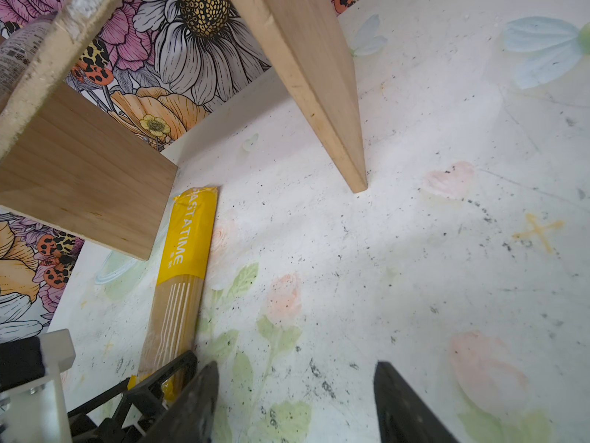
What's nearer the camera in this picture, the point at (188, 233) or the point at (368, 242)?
The point at (368, 242)

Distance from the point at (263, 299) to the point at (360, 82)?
Approximately 27.2cm

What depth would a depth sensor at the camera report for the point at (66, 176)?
Approximately 36.1cm

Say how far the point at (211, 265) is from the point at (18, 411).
Approximately 19.3cm

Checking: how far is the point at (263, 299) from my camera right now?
Approximately 25.6cm

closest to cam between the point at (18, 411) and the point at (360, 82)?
The point at (18, 411)

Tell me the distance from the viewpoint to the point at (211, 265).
Approximately 32.8cm

